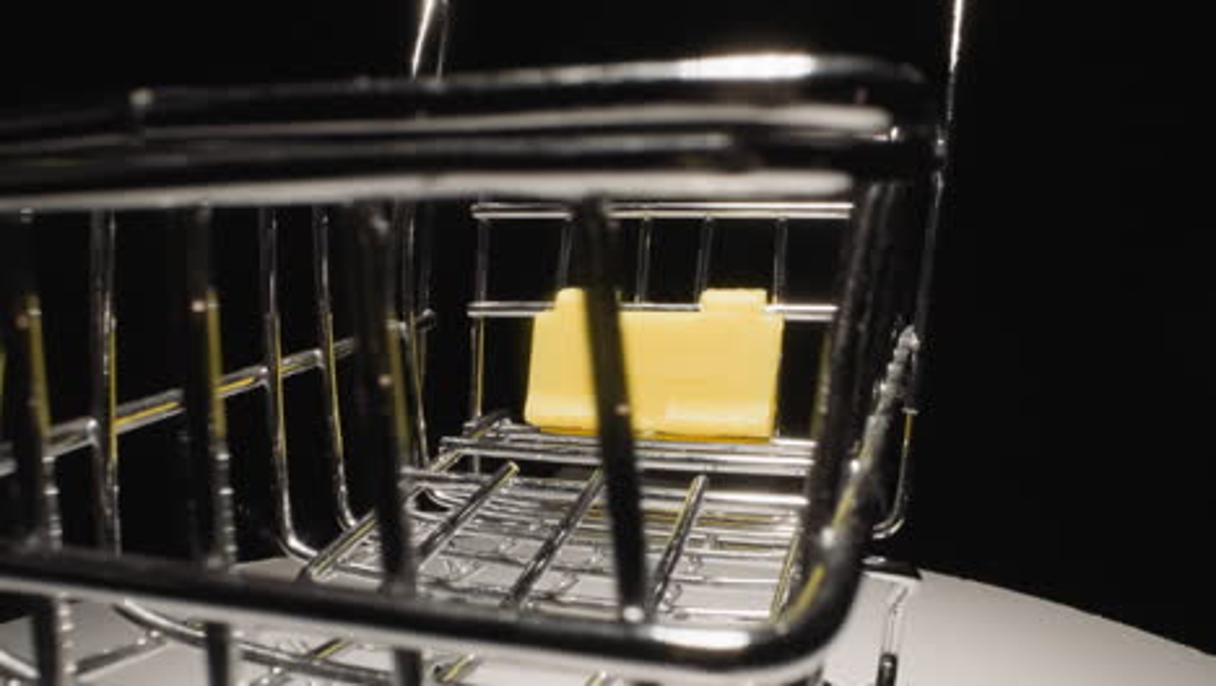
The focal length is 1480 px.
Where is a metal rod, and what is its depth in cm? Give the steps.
Pixel: (611, 409)
Endpoints: (591, 201), (637, 617)
Apparent size = √((637 − 591)² + (617 − 201)²) = 419 px
Physical size ≈ 3.7 cm
Distance from the camera = focal length × physical size / apparent size = 1480 × 3.7 / 419 = 13.1 cm
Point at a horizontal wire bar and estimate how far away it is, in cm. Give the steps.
Pixel: (671, 211)
Endpoints: (474, 211), (850, 209)
Apparent size = √((850 − 474)² + (211 − 209)²) = 376 px
Physical size ≈ 6.1 cm
Distance from the camera = focal length × physical size / apparent size = 1480 × 6.1 / 376 = 24.0 cm
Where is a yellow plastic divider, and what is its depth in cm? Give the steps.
Pixel: (666, 367)
Endpoints: (528, 372), (778, 365)
Apparent size = √((778 − 528)² + (372 − 365)²) = 250 px
Physical size ≈ 3.9 cm
Distance from the camera = focal length × physical size / apparent size = 1480 × 3.9 / 250 = 23.1 cm
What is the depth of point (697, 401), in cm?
23.0
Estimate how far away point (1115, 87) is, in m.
0.317
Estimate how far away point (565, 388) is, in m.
0.239
